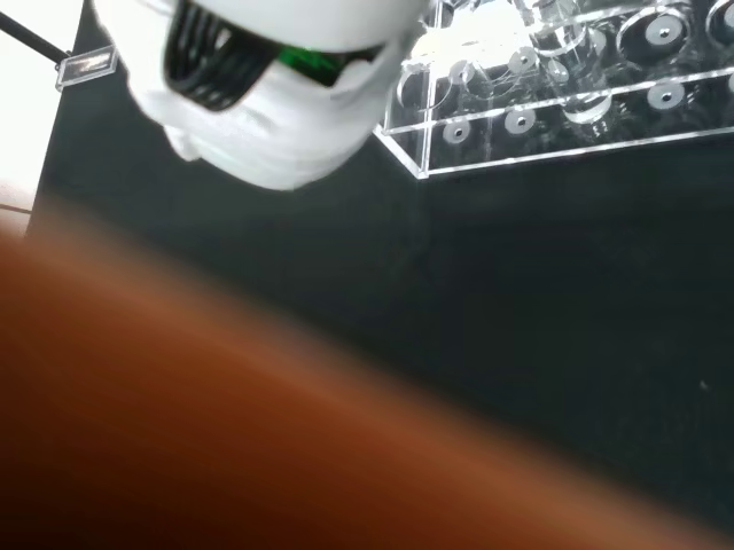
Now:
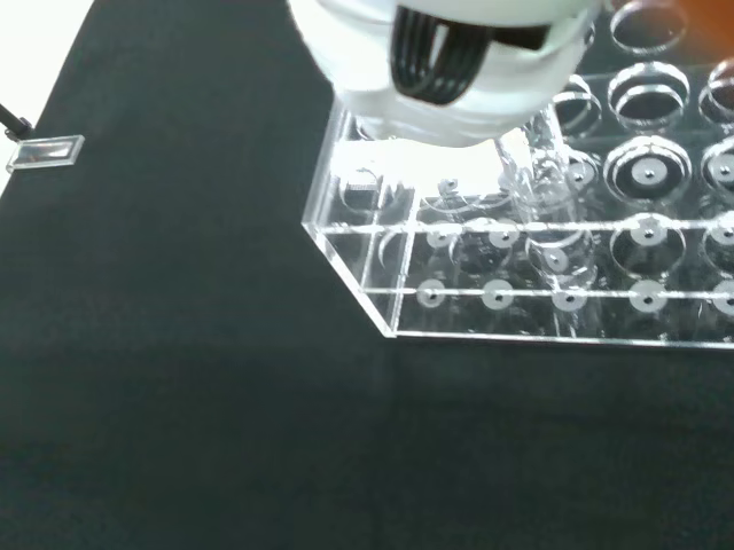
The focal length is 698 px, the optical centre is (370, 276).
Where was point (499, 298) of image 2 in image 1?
[522, 122]
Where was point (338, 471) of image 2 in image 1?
[389, 305]
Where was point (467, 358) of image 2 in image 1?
[497, 184]
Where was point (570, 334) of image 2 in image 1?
[595, 143]
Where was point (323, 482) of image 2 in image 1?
[377, 317]
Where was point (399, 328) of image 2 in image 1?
[430, 168]
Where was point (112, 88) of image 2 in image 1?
out of view
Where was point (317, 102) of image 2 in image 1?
out of view
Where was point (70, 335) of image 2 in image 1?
[138, 227]
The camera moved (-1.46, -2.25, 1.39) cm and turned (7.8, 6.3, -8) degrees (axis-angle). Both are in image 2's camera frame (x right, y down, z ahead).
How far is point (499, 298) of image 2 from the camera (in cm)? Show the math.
Same point in image 1: (522, 122)
Lens distortion: small
Corrected for the turn = (522, 122) rotated by (-7.8, -6.3, 8) degrees = (454, 237)
Disparity in y = 237 - 298 = -61 px
Pixels from centre = 237 - 276 = -39 px
Depth = (focal length * move down - pixels from centre * move ahead) / disparity = (698 * (-2.25) - (-39) * 1.39) / (-61) = (-1570.5 - (-54.21)) / (-61) = -1516.29 / (-61) = 24.9 cm
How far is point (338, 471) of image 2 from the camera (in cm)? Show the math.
Same point in image 1: (389, 305)
Lens distortion: small
Corrected for the turn = (389, 305) rotated by (-7.8, -6.3, 8) degrees = (301, 398)
Disparity in y = 398 - 471 = -73 px
Pixels from centre = 398 - 276 = 122 px
Depth = (focal length * move down - pixels from centre * move ahead) / disparity = (698 * (-2.25) - 122 * 1.39) / (-73) = (-1570.5 - 169.58) / (-73) = -1740.08 / (-73) = 23.8 cm
